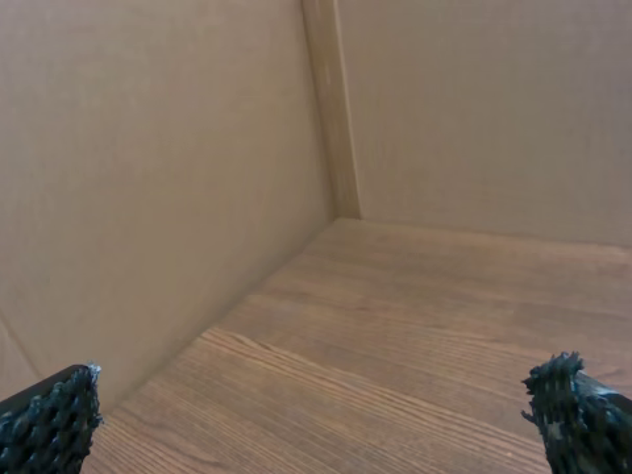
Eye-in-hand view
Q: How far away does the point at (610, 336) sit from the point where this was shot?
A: 48.8 centimeters.
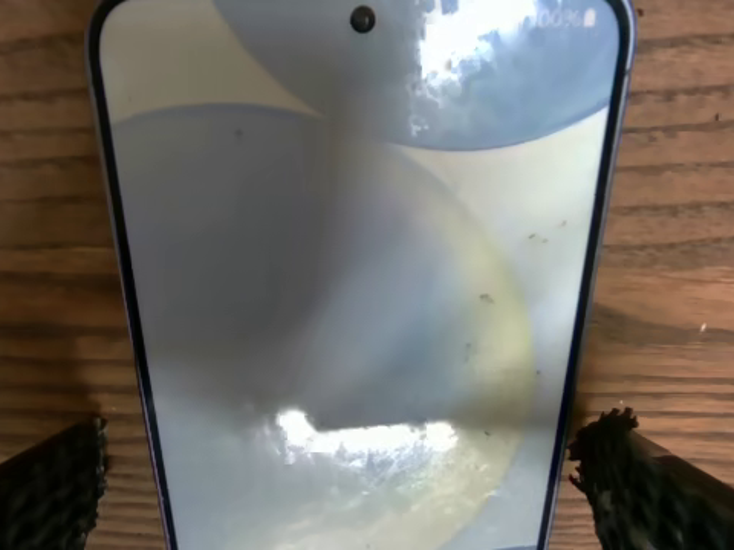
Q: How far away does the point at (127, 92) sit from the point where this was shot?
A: 6.9 centimeters.
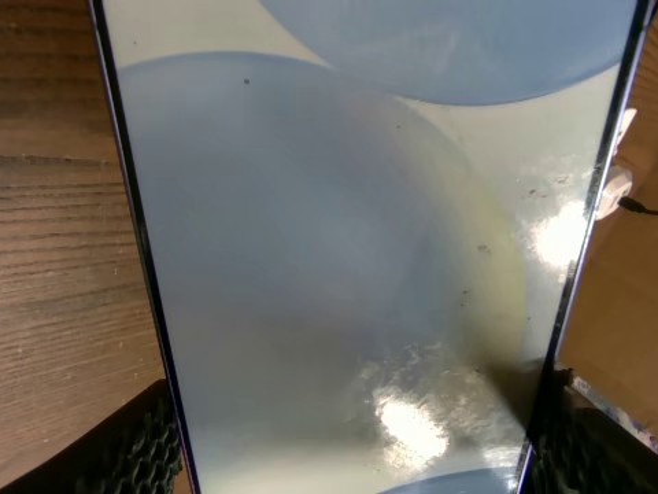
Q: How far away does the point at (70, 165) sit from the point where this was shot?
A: 15.5 centimeters.
